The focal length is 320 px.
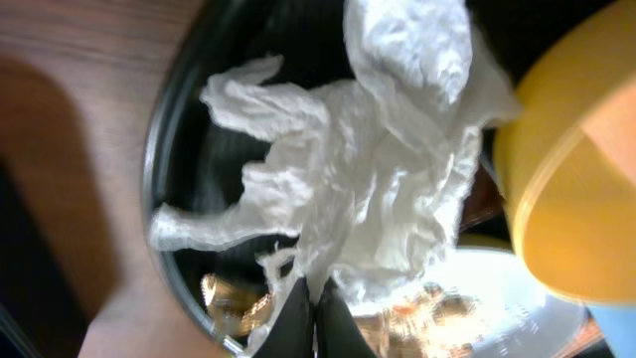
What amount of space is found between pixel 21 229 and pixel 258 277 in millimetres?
122

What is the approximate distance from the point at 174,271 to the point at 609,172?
0.21 meters

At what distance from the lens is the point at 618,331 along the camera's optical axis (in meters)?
0.15

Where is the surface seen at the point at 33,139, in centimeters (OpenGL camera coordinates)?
(-12.4, 1.7, -13.8)

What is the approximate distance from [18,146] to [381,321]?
21.1 centimetres

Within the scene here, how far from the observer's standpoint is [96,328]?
0.784 feet

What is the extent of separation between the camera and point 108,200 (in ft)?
0.52

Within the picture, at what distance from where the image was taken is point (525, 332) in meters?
0.23

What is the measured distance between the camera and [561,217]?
143 millimetres

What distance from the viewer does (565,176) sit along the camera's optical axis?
0.14 m

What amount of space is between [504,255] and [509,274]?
0.04 m

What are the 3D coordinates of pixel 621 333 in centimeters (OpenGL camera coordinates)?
(14.0, -7.2, -14.9)

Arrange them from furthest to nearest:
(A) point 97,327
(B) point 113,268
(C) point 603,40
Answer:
(A) point 97,327 > (B) point 113,268 > (C) point 603,40

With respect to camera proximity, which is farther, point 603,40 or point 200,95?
point 200,95

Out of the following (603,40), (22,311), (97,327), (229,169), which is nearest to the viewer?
(603,40)

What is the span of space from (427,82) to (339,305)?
74mm

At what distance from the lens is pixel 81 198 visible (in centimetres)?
15.9

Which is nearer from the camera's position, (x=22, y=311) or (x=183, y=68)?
(x=183, y=68)

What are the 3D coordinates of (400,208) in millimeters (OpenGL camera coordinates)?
(27, -10, -108)

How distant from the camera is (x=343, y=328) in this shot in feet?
0.21

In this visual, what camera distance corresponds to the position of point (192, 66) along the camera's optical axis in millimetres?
105

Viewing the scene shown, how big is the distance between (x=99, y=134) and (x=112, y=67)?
0.110ft
